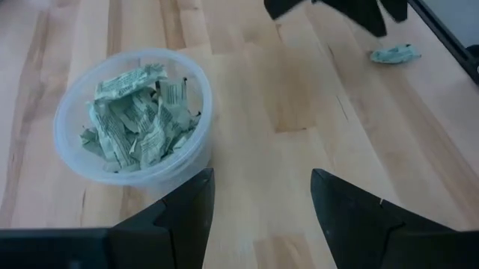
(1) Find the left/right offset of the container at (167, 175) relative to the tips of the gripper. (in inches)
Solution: left by 2.2 inches
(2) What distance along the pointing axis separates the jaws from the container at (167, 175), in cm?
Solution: approx. 3.5 centimeters
